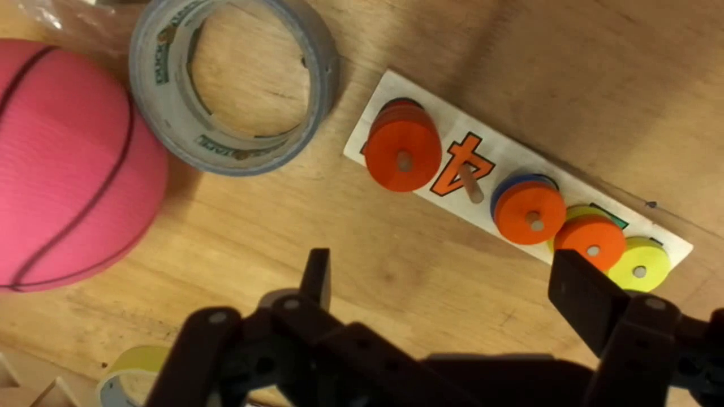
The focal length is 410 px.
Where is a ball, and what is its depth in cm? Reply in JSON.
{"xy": [83, 168], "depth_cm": 17.9}
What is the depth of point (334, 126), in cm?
24.5
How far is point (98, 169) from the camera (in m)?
0.183
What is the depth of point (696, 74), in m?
0.220
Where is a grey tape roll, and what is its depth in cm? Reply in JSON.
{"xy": [224, 153], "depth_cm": 21.9}
